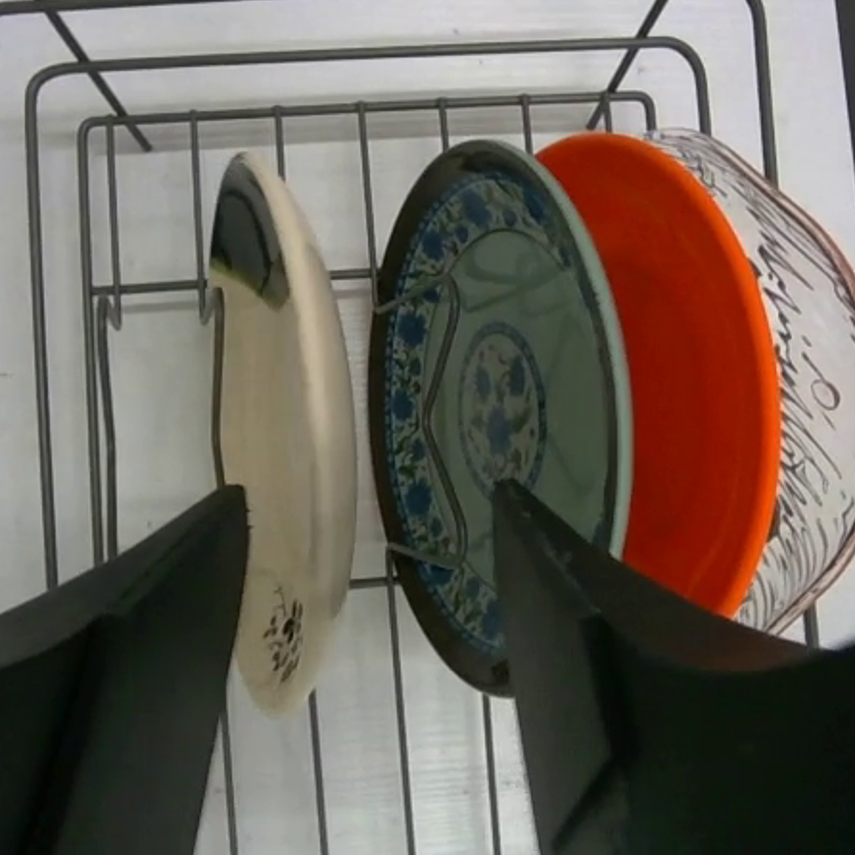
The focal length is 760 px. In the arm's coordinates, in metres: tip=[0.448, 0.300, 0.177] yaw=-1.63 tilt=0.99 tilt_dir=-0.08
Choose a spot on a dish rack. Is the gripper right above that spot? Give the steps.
Dish rack: pixel (374, 117)
Going straight down, the gripper lands at: (370, 497)
Gap right in the image: about 0.002 m
Gap up in the image: about 0.148 m
Image right, in the arm's axes = (cos(yaw), sin(yaw)) = (cos(-1.63), sin(-1.63)) = (-0.059, -0.998)
Image up, in the arm's axes = (-sin(yaw), cos(yaw)) = (0.998, -0.059)
Move = gap right * image right + gap up * image up = 0.002 * (-0.059, -0.998) + 0.148 * (0.998, -0.059) = (0.148, -0.011) m
New position = tip + move = (0.448, 0.300) + (0.148, -0.011) = (0.596, 0.289) m
Length of the move = sqrt(0.148^2 + (-0.011)^2) = 0.148 m
Lined up (within 0.02 m)? 0.148 >= 0.02, so no
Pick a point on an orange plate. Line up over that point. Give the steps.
Orange plate: pixel (696, 336)
Going straight down, the gripper lands at: (370, 497)
Gap right in the image: about 0.073 m
Gap up in the image: about 0.034 m
Image right, in the arm's axes = (cos(yaw), sin(yaw)) = (cos(-1.63), sin(-1.63)) = (-0.059, -0.998)
Image up, in the arm's axes = (-sin(yaw), cos(yaw)) = (0.998, -0.059)
Move = gap right * image right + gap up * image up = 0.073 * (-0.059, -0.998) + 0.034 * (0.998, -0.059) = (0.030, -0.075) m
New position = tip + move = (0.448, 0.300) + (0.030, -0.075) = (0.478, 0.225) m
Length of the move = sqrt(0.030^2 + (-0.075)^2) = 0.081 m
Lined up already (within 0.02 m)? 0.081 >= 0.02, so no
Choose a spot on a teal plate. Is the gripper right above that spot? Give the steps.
Teal plate: pixel (531, 399)
Going straight down, the gripper lands at: (370, 497)
Gap right in the image: about 0.043 m
Gap up in the image: about 0.025 m
Image right, in the arm's axes = (cos(yaw), sin(yaw)) = (cos(-1.63), sin(-1.63)) = (-0.059, -0.998)
Image up, in the arm's axes = (-sin(yaw), cos(yaw)) = (0.998, -0.059)
Move = gap right * image right + gap up * image up = 0.043 * (-0.059, -0.998) + 0.025 * (0.998, -0.059) = (0.022, -0.044) m
New position = tip + move = (0.448, 0.300) + (0.022, -0.044) = (0.470, 0.256) m
Length of the move = sqrt(0.022^2 + (-0.044)^2) = 0.049 m
Lined up (within 0.02 m)? 0.049 >= 0.02, so no
